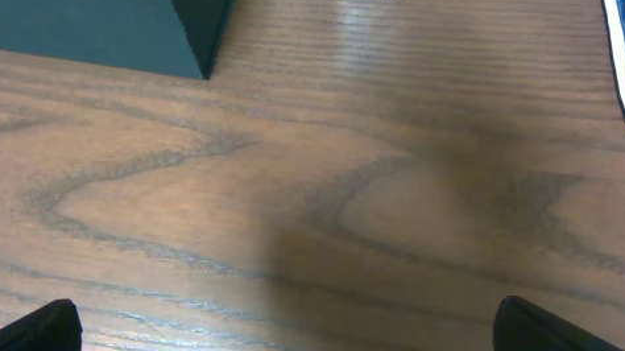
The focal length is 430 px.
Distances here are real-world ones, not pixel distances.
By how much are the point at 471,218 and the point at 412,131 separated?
50 mm

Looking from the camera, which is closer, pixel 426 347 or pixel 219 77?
pixel 426 347

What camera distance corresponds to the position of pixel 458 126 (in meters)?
0.22

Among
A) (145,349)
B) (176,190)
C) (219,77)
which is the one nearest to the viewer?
(145,349)

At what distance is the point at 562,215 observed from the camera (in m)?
0.20

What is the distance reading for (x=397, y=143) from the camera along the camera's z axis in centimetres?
21.4

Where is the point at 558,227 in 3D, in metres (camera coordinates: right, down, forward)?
(0.111, 0.024, 0.201)

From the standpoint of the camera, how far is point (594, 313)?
18.9 centimetres

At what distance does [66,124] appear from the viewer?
0.709ft

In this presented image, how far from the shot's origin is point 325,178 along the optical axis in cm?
20.8

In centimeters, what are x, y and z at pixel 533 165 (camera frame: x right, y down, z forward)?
(10.5, -0.5, 21.1)

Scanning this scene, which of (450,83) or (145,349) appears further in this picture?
(450,83)

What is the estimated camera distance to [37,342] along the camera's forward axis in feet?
0.26

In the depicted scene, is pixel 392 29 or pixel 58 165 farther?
pixel 392 29

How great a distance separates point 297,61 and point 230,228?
0.10m

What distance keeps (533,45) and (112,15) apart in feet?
0.70

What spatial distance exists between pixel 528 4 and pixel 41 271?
28.8 centimetres

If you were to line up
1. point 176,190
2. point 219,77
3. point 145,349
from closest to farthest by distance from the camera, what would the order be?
1. point 145,349
2. point 176,190
3. point 219,77

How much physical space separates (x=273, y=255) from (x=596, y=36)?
20.5 cm

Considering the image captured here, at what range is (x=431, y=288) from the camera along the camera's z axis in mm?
191

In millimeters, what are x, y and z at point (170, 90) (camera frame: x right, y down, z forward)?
(-76, -45, 223)

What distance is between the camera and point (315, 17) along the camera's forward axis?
239mm

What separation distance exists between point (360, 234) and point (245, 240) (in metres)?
0.05
